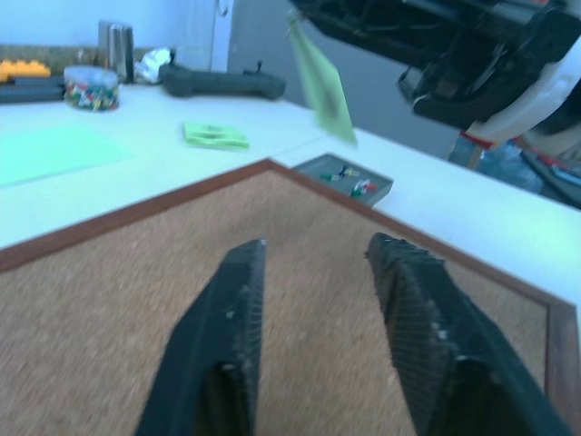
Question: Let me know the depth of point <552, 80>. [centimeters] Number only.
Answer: 12.6

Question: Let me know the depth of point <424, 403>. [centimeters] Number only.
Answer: 6.4

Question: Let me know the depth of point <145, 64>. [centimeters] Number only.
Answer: 62.4

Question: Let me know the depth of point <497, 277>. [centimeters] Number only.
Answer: 27.5

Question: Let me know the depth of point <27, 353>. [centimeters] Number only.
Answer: 15.4

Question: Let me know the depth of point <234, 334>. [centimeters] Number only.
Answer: 5.9

